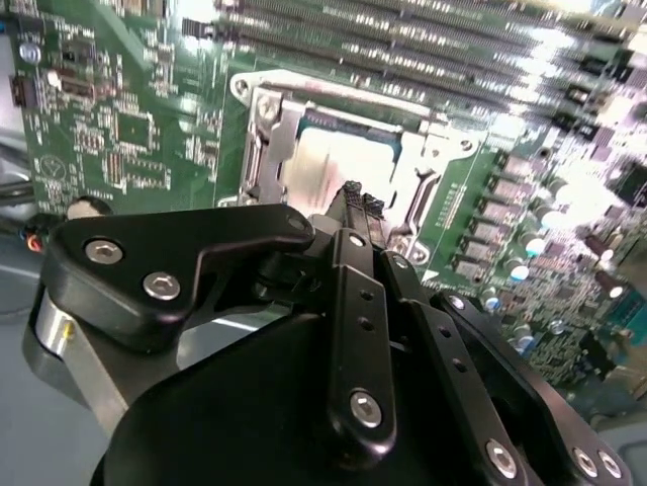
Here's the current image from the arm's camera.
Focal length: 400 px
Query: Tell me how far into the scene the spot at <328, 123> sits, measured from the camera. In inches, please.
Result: Estimated at 6.3 inches.
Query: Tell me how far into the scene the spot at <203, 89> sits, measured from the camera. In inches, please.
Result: Estimated at 6.4 inches.
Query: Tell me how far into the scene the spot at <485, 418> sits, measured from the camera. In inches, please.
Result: Estimated at 2.8 inches.
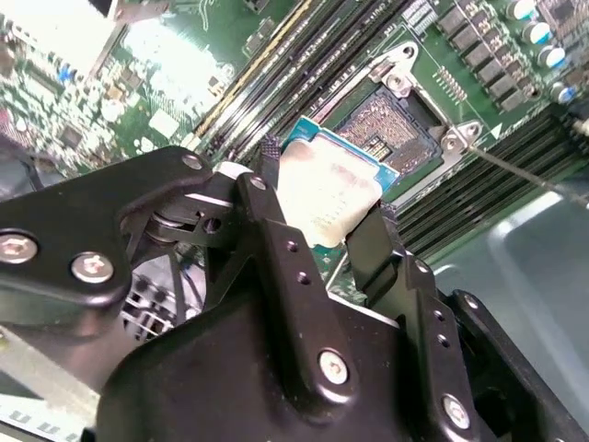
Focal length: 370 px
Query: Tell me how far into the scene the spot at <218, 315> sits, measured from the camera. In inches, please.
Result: Estimated at 2.7 inches.
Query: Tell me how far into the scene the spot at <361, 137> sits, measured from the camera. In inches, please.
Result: Estimated at 7.7 inches.
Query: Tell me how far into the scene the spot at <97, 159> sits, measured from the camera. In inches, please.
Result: Estimated at 8.6 inches.
